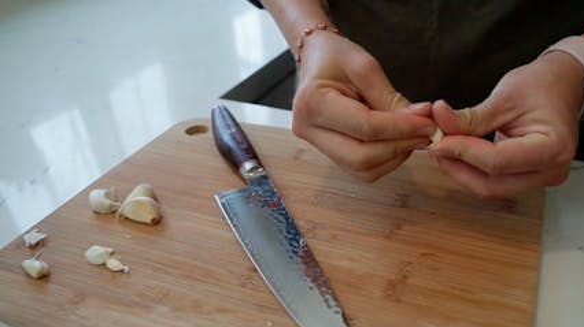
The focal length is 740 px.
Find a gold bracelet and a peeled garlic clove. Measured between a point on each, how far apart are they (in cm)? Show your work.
Gold bracelet: at (309, 33), depth ≈ 75.2 cm
Peeled garlic clove: at (141, 210), depth ≈ 70.6 cm
Gap in the image plane ≈ 23.8 cm
Depth gap = 75.2 − 70.6 = 4.6 cm
Total distance = √(gap in the image plane² + depth gap²) = √(23.8² + 4.6²) = 24.2 cm
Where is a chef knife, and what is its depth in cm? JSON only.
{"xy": [278, 245], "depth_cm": 68.0}
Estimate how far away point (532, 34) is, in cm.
81.2
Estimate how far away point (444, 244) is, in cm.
68.8
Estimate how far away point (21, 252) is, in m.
0.68
